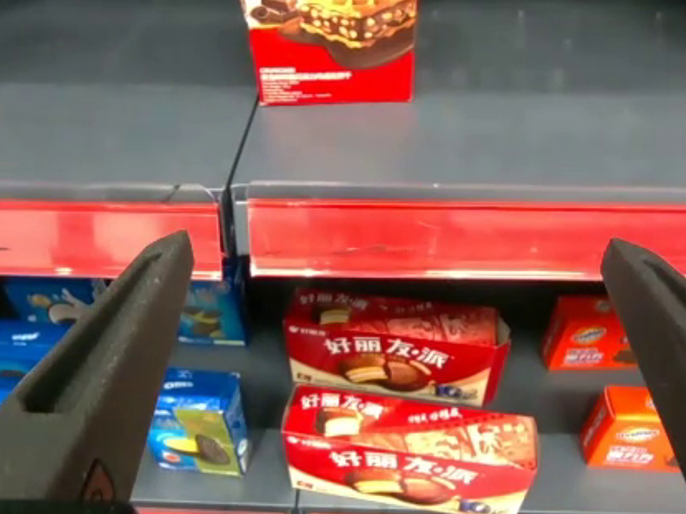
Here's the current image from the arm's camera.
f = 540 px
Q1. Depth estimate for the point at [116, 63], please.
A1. about 39.2 cm

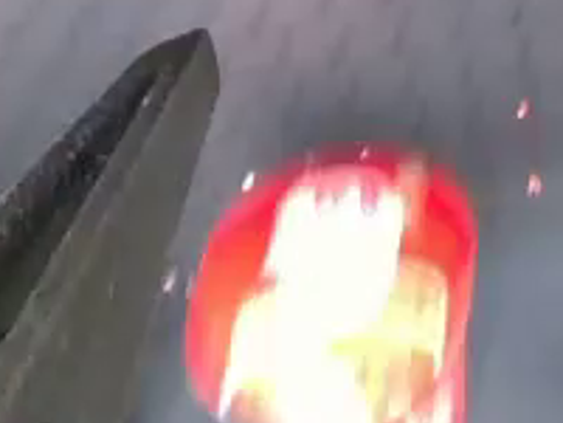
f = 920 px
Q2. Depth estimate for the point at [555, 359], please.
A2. about 39.7 cm

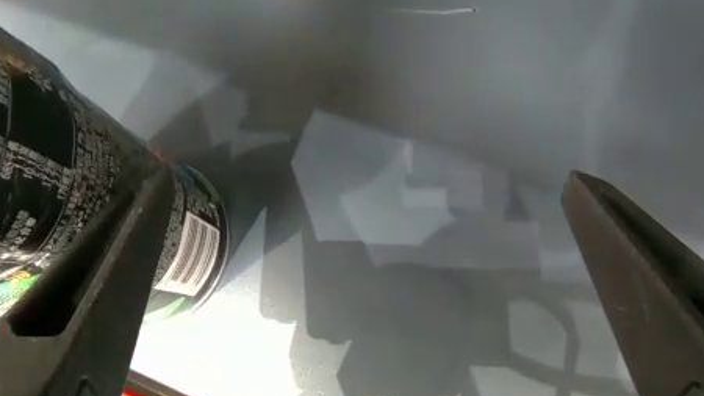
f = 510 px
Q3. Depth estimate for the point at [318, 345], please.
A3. about 19.5 cm

